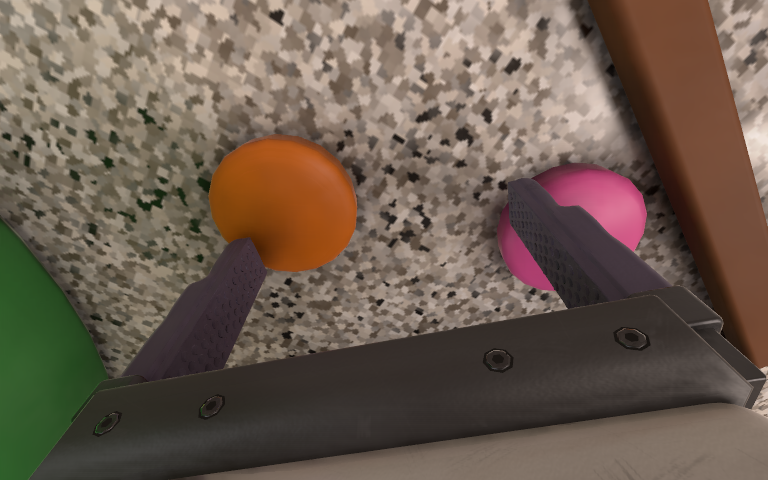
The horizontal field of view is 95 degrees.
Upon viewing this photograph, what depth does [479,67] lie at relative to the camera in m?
0.138

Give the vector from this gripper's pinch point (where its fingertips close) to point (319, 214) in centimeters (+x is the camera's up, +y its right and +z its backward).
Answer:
(0.7, -2.6, 0.0)

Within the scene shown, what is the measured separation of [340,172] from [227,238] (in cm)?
6.0

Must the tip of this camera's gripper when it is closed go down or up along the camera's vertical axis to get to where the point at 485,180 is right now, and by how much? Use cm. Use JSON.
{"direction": "up", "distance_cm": 2.3}

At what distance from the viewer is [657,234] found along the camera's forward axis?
178 millimetres

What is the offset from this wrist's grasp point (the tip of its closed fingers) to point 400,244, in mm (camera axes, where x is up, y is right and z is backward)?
(-7, 11, -27)

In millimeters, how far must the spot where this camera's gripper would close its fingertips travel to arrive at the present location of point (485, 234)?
59

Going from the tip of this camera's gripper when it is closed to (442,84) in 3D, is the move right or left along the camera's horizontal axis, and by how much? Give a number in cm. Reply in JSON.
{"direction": "right", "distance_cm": 2.6}

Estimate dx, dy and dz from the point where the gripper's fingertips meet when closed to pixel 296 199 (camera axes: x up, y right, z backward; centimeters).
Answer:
(1.3, -3.5, 0.3)

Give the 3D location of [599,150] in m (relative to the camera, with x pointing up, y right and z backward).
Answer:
(0.040, 0.095, -0.156)

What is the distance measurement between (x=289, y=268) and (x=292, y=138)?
60mm

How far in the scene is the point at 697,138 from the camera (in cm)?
13.5

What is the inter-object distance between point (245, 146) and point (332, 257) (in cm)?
6.1

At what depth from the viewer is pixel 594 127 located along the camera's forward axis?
151 mm

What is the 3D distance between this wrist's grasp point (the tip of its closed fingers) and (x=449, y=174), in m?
0.042

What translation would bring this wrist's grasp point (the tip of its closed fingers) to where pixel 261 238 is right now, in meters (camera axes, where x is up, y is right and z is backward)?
(-0.004, -0.053, -0.006)

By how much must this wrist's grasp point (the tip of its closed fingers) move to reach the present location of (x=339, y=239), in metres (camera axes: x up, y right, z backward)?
(-0.004, -0.018, -0.007)

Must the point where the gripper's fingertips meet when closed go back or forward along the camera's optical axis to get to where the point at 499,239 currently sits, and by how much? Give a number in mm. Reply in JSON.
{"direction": "forward", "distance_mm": 20}

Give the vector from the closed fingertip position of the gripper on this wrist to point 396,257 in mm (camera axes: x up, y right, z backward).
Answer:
(-14, 9, -31)

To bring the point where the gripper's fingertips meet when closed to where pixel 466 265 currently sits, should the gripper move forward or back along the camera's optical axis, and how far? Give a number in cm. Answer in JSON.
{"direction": "forward", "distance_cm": 3.4}
